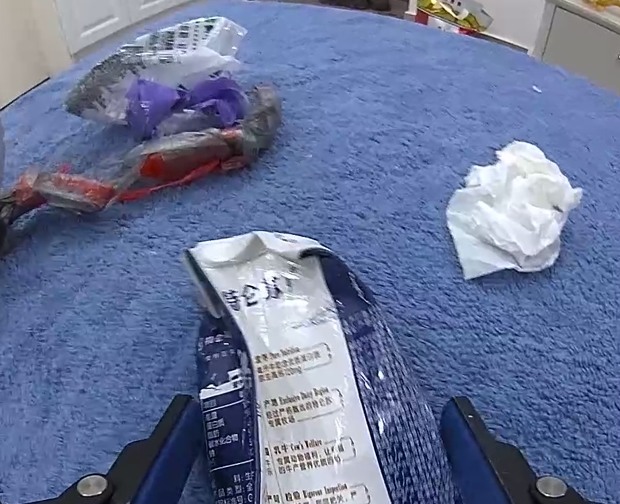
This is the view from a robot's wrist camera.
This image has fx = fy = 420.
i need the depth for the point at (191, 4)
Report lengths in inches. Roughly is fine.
81 inches
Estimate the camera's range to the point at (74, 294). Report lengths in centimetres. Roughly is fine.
16 centimetres
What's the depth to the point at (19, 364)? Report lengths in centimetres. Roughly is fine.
14 centimetres
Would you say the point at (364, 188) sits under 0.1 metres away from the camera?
no
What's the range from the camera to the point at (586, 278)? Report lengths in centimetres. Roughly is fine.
16 centimetres
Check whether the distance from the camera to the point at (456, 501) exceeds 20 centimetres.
no
